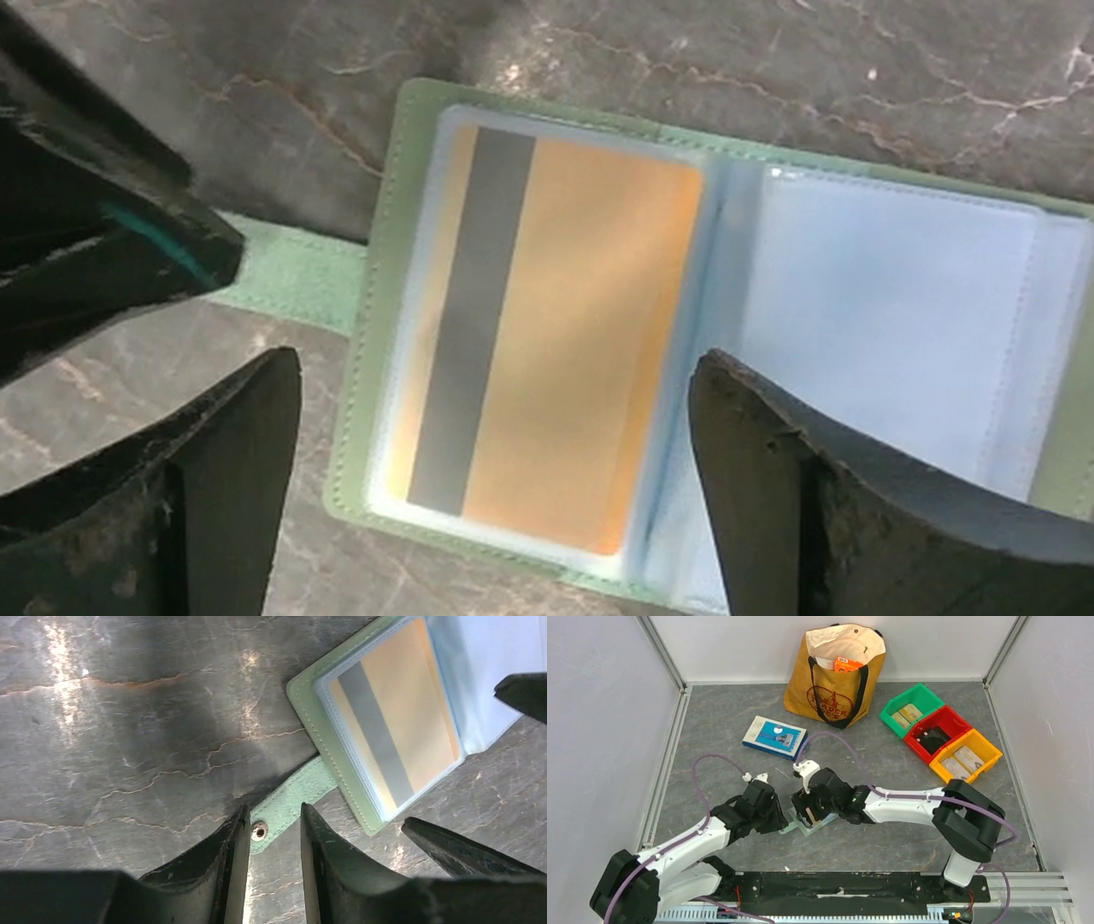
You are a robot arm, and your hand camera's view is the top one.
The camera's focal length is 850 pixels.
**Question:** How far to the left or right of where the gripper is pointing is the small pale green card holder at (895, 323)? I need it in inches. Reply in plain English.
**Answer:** 3.2 inches to the right to line up with the small pale green card holder at (895, 323).

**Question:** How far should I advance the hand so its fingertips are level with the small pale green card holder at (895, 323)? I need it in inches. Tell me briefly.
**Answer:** Estimated 0.6 inches.

